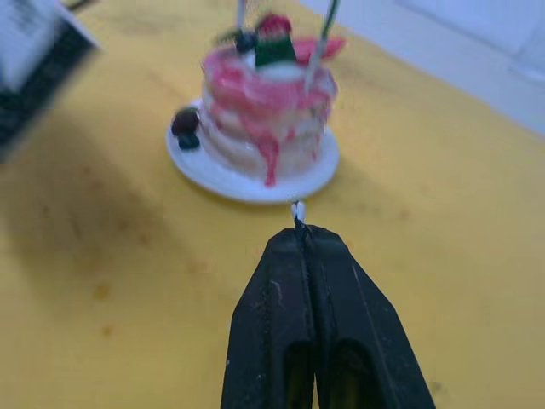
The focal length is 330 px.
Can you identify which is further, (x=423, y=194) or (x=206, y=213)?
(x=423, y=194)

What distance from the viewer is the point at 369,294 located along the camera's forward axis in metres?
0.069

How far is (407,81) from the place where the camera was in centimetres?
38.6

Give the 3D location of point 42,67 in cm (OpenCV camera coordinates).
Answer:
(-6.7, -4.0, 9.7)

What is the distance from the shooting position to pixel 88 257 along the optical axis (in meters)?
0.168

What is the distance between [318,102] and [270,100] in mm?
29

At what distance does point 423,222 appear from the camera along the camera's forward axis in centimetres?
22.9

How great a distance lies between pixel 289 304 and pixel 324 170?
17.0cm

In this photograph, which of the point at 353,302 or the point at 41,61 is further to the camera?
the point at 41,61

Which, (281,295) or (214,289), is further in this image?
(214,289)

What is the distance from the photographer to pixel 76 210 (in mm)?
186

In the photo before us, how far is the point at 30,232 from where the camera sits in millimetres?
172

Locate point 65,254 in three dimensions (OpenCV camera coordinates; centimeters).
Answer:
(-10.4, 2.6, 16.7)

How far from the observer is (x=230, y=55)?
0.188 metres

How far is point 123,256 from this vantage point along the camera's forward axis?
0.172m

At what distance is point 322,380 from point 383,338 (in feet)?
0.047

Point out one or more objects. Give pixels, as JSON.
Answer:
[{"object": "match", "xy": [296, 210]}]
